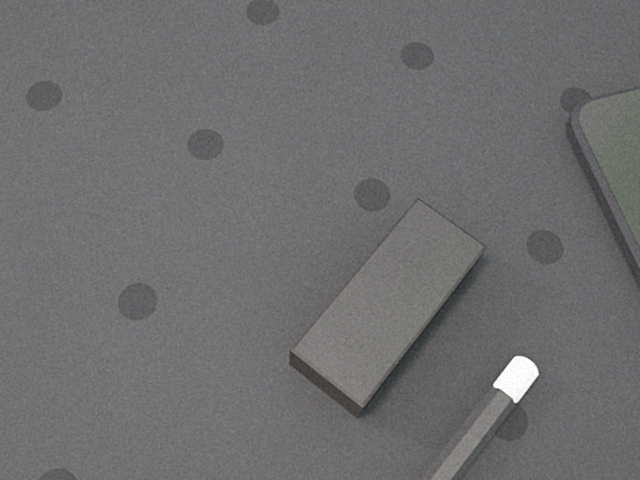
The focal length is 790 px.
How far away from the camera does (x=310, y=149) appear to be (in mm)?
251

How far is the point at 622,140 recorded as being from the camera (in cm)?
24.7

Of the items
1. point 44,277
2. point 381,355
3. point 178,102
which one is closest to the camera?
point 381,355

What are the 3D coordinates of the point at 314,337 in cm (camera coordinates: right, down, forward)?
(-0.1, 2.6, 20.9)

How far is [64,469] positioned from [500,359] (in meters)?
0.123

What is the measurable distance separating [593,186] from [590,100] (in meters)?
0.029

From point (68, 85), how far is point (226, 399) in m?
0.115

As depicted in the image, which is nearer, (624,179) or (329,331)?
(329,331)

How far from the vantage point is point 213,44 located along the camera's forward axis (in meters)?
0.264

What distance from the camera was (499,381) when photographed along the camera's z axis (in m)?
0.218

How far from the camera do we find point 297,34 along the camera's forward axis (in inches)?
10.54

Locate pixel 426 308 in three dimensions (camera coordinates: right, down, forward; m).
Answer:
(0.029, 0.018, 0.214)

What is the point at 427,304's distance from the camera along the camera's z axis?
21.4 cm

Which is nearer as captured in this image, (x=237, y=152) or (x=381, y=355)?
(x=381, y=355)

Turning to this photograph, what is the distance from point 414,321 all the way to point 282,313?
1.56 inches

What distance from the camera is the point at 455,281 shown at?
0.713 feet

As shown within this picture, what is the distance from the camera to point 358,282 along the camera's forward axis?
21.6 cm

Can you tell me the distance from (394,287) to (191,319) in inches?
2.32

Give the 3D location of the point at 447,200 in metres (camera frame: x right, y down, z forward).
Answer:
(0.039, -0.012, 0.246)

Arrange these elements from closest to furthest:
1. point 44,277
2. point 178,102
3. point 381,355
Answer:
point 381,355, point 44,277, point 178,102

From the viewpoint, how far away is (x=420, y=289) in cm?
21.6

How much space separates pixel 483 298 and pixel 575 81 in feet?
0.280
